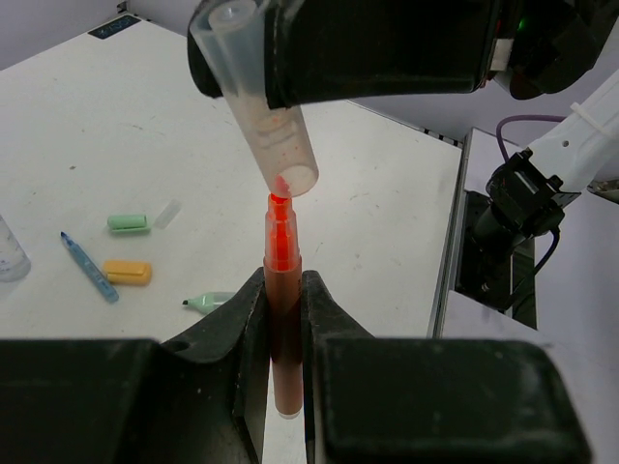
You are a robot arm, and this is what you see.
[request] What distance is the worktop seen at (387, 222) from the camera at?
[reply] 532mm
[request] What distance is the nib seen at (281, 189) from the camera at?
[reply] 83mm
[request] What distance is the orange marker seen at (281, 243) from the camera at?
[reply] 103mm
